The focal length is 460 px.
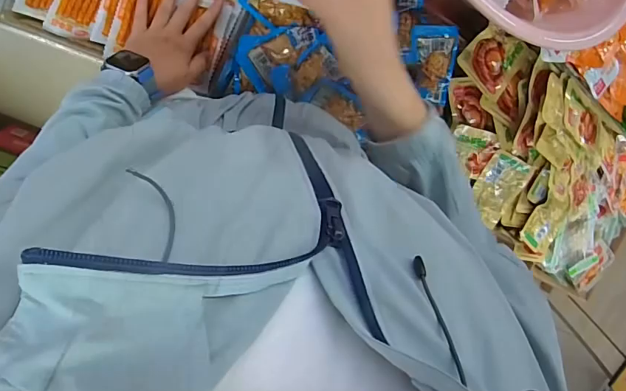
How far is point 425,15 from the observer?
56.0cm

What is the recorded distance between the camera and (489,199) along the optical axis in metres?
0.66

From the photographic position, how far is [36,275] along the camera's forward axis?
151 millimetres

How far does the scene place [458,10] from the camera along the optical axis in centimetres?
62.0

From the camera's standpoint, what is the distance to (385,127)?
14.74 inches

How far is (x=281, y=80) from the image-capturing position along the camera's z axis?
523mm
